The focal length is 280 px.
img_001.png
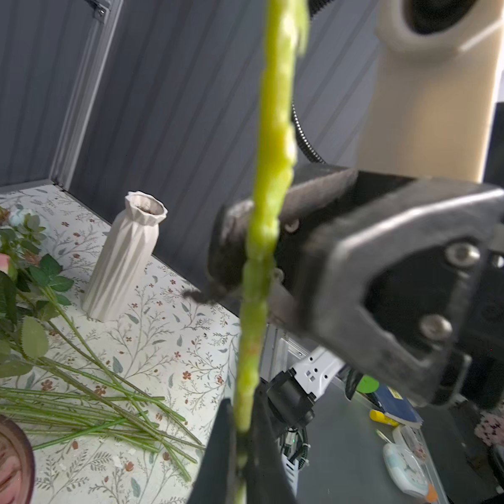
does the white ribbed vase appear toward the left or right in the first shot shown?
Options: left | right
left

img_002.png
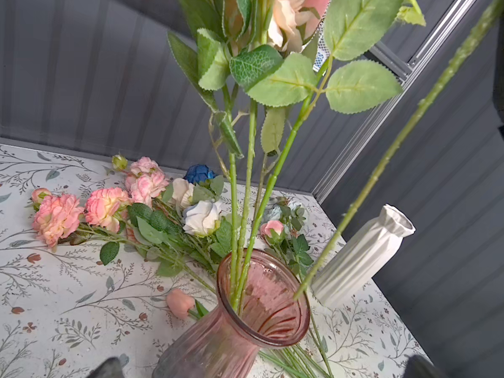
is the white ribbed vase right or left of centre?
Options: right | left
right

